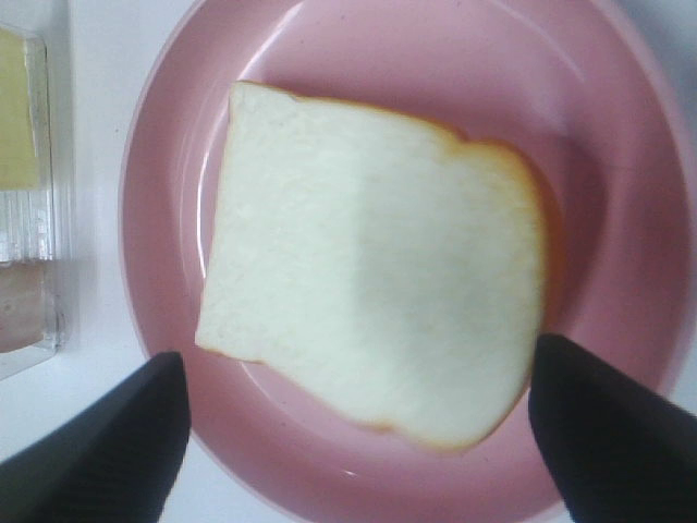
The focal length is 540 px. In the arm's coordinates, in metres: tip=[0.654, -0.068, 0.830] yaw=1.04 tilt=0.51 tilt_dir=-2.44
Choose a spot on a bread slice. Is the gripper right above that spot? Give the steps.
Bread slice: pixel (378, 264)
Where the gripper would land: (434, 306)
Offset right in the picture ≈ -0.020 m
Offset up in the picture ≈ 0.012 m
Picture right, in the arm's axes = (cos(yaw), sin(yaw)) = (cos(1.04), sin(1.04)) = (0.506, 0.862)
Picture up, in the arm's axes = (-sin(yaw), cos(yaw)) = (-0.862, 0.506)
Move = offset right × picture right + offset up × picture up = -0.020 × (0.506, 0.862) + 0.012 × (-0.862, 0.506) = (-0.020, -0.011) m
Goal = tip + move = (0.654, -0.068) + (-0.020, -0.011) = (0.634, -0.079) m
Distance to move = √((-0.020)² + (-0.011)²) = 0.023 m
Lined up (within 0.02 m)? 0.023 ≥ 0.02, so no
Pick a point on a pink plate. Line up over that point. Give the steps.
Pink plate: pixel (558, 78)
Where the gripper would land: (434, 306)
Offset right in the picture ≈ 0.028 m
Offset up in the picture ≈ 0.070 m
Picture right, in the arm's axes = (cos(yaw), sin(yaw)) = (cos(1.04), sin(1.04)) = (0.506, 0.862)
Picture up, in the arm's axes = (-sin(yaw), cos(yaw)) = (-0.862, 0.506)
Move = offset right × picture right + offset up × picture up = 0.028 × (0.506, 0.862) + 0.070 × (-0.862, 0.506) = (-0.046, 0.060) m
Goal = tip + move = (0.654, -0.068) + (-0.046, 0.060) = (0.608, -0.008) m
Distance to move = √((-0.046)² + 0.060²) = 0.076 m
Lined up already (within 0.02 m)? 0.076 ≥ 0.02, so no
